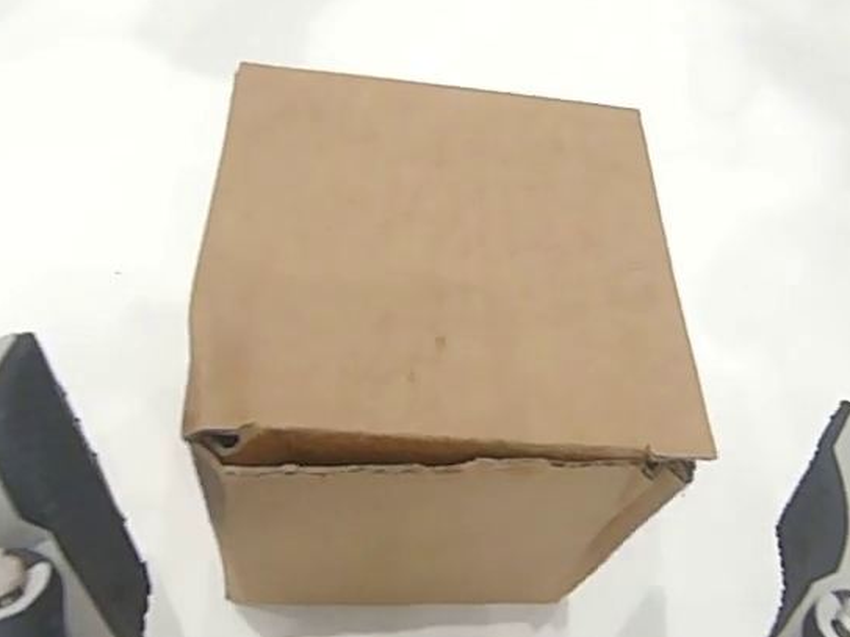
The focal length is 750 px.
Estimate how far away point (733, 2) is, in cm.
32.7
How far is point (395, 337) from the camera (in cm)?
10.5
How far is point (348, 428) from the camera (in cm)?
9.7
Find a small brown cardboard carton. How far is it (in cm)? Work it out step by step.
Position in the image: (442, 374)
Edge pixels: (190, 333), (686, 333)
Size in pixels = 686 - 190 = 496 px
Physical size ≈ 7.2 cm
Depth = focal length × physical size / size in pixels = 750 × 7.2 / 496 = 10.9 cm
